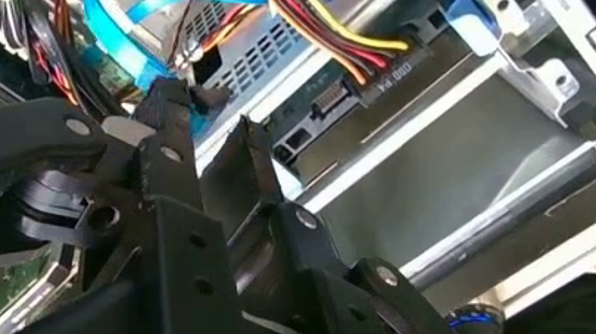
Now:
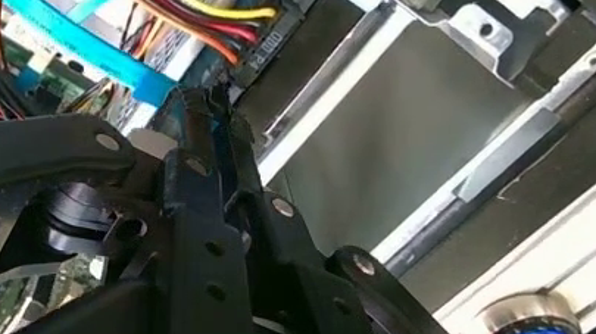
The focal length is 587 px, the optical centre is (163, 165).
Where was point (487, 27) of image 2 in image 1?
[562, 78]
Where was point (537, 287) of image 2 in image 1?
hidden
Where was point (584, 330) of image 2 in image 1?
[507, 315]
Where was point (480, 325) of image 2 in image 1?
hidden
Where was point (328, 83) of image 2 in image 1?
[425, 106]
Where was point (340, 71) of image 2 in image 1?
[437, 98]
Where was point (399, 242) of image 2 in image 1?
[455, 242]
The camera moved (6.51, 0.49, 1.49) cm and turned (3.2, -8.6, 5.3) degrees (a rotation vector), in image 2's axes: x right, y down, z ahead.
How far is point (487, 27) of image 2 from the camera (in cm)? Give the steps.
Same point in image 1: (562, 78)
Lens distortion: too large to triangulate
Depth ≈ 14.5 cm
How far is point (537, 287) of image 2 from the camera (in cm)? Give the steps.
Same point in image 1: hidden, so can't triangulate
Depth ≈ 39.9 cm
